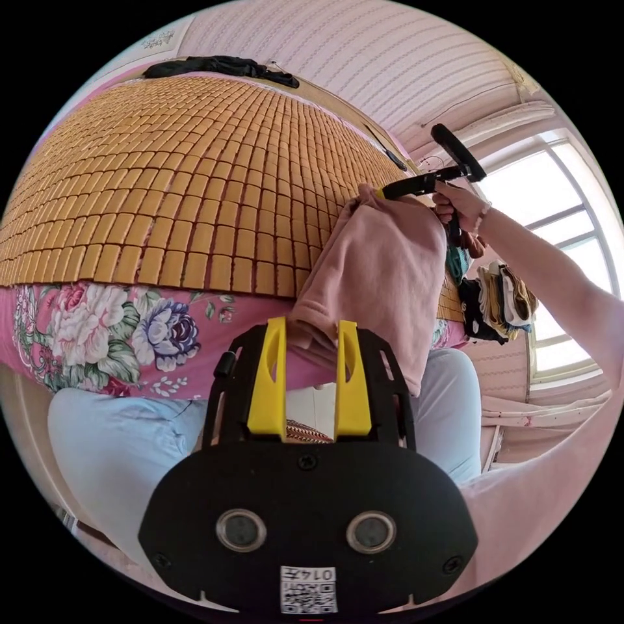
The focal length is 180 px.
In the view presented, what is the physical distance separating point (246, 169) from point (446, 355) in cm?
59.0

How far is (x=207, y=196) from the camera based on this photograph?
0.18 metres

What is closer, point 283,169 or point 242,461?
point 242,461

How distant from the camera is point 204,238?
0.574 ft

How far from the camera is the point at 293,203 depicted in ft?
0.83

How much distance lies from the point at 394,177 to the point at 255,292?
0.84m

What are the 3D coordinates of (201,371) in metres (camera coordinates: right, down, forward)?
(-0.117, 0.056, 0.164)

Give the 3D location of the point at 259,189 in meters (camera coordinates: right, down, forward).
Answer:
(-0.082, -0.189, 0.224)

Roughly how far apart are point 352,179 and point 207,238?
16.27 inches

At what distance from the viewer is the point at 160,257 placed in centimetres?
14.4

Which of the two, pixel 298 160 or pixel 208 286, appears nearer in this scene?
pixel 208 286

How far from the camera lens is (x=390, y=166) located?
2.207ft

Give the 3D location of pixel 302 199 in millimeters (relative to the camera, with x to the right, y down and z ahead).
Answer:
(-20, -195, 266)

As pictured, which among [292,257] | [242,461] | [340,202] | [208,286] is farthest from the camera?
[340,202]

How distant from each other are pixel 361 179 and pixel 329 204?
252 millimetres

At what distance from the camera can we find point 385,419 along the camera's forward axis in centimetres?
6.3

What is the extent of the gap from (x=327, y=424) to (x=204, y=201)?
39.06 inches

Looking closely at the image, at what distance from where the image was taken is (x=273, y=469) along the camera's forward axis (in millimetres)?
43

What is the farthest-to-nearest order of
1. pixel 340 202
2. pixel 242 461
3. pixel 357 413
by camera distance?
pixel 340 202
pixel 357 413
pixel 242 461

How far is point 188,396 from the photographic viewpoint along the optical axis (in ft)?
0.53

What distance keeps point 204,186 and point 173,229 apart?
8.0cm

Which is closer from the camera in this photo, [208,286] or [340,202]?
[208,286]

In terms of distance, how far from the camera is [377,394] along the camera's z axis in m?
0.07
